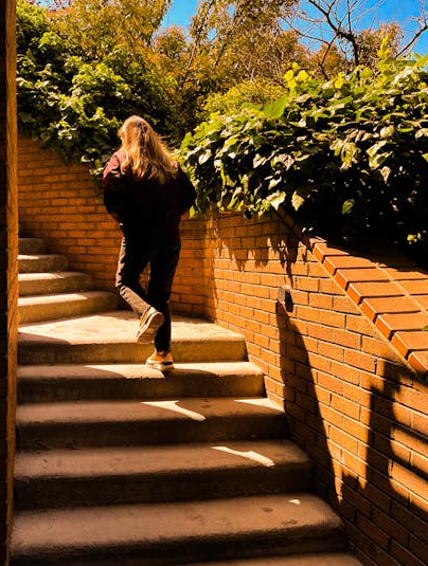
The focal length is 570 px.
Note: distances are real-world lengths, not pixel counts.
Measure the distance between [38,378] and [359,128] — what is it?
2510 millimetres

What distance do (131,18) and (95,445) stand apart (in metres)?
10.1

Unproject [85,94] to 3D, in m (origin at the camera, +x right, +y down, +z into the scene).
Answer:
(-1.48, -2.17, 6.45)

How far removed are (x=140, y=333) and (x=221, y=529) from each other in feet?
3.96

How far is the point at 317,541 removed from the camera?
2945mm

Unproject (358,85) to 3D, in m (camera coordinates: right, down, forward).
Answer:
(0.99, -1.35, 3.87)

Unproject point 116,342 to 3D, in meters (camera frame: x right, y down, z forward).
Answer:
(-0.69, 0.42, 4.01)

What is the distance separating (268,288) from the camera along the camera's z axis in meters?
3.88

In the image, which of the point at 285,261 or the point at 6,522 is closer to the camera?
the point at 6,522

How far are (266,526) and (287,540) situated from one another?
124mm

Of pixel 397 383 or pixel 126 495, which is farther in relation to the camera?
pixel 126 495

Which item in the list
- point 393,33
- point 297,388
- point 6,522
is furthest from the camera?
point 393,33

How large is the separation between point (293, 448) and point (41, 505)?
1.50m

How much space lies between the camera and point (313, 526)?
296cm

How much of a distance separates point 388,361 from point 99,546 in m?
1.60

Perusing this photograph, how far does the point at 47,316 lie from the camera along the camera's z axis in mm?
4906

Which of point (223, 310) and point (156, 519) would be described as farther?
point (223, 310)

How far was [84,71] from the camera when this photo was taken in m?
6.67

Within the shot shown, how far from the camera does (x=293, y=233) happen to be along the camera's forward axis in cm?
348

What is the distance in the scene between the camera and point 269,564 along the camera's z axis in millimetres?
2808

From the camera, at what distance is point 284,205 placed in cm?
350

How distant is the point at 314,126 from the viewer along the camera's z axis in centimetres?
357

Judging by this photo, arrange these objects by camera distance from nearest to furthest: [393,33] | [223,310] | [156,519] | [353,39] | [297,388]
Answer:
[156,519]
[297,388]
[223,310]
[353,39]
[393,33]
